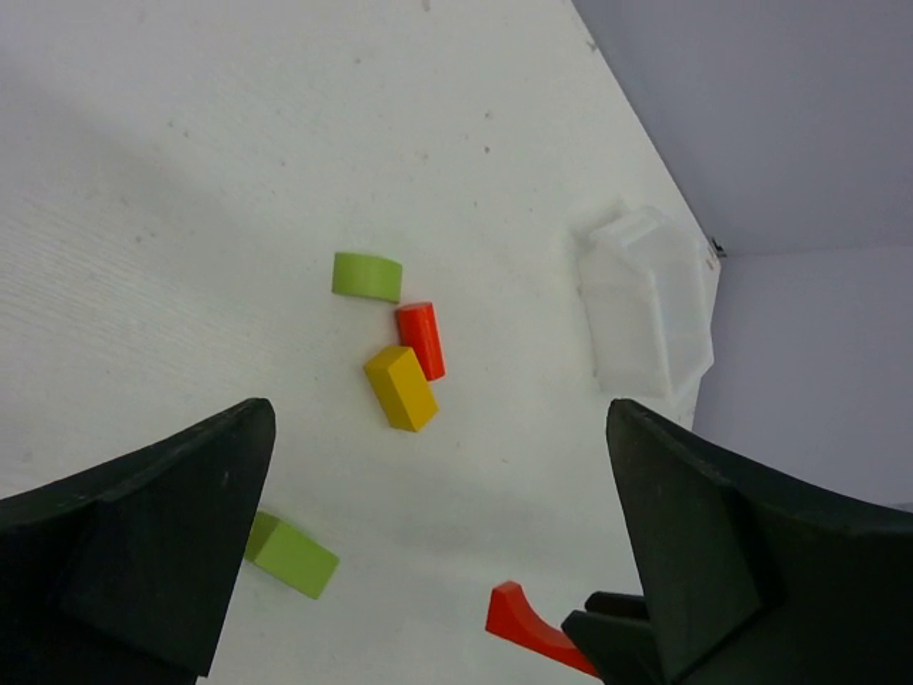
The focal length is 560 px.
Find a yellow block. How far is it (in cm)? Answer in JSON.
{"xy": [401, 386], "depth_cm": 34.8}
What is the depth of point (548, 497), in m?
0.516
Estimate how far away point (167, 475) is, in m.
0.097
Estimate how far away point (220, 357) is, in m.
0.285
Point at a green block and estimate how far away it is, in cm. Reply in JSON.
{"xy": [280, 550], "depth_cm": 29.0}
